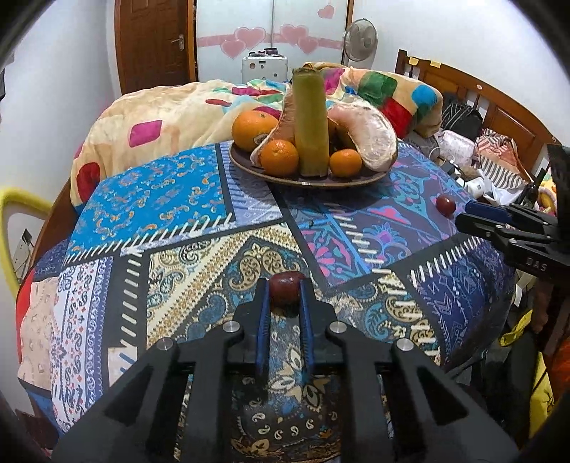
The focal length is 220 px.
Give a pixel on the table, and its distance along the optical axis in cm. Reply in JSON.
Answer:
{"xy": [150, 203], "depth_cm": 20.2}

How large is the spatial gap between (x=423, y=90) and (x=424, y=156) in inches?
17.61

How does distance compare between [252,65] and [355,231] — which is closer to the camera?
[355,231]

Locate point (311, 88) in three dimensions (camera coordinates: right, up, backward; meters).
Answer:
(0.024, 0.132, -0.173)

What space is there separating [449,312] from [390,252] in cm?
6.9

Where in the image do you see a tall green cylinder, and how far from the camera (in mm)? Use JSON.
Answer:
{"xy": [311, 125], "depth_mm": 190}

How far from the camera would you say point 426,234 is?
0.570ft

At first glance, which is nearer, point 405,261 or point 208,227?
point 405,261

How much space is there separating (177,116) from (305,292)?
0.561 metres

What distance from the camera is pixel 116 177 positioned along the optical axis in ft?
0.805

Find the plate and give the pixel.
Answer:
(310, 182)

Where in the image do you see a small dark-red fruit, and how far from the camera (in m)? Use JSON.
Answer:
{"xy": [284, 287], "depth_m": 0.119}

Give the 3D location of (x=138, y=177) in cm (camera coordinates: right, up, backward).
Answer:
(-19.6, 7.0, -23.9)

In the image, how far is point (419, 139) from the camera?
25.82 inches

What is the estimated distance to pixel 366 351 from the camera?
65mm

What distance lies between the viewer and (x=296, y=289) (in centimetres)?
11.9

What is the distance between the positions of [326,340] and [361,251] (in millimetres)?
99

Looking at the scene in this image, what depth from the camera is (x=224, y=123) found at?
0.438 m

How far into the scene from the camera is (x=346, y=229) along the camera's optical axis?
0.583 ft

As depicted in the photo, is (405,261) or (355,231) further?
(355,231)

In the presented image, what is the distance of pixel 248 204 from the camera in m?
0.200
